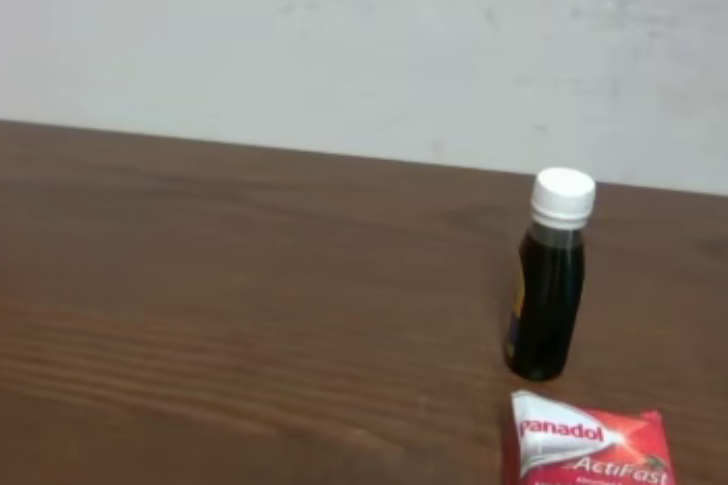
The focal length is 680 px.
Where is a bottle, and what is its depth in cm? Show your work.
Pixel: (548, 289)
Endpoints: (522, 270), (582, 279)
Apparent size = sqrt((582 - 522)^2 + (279 - 270)^2) = 61 px
True size: about 3.0 cm
Depth = focal length * true size / apparent size = 680 * 3.0 / 61 = 33.4 cm
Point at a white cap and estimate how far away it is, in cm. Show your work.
Pixel: (563, 187)
Endpoints: (535, 193), (592, 204)
Apparent size = sqrt((592 - 535)^2 + (204 - 193)^2) = 58 px
True size: about 2.7 cm
Depth = focal length * true size / apparent size = 680 * 2.7 / 58 = 31.7 cm
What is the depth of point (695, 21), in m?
0.51
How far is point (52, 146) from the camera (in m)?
0.61
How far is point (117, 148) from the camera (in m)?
0.61
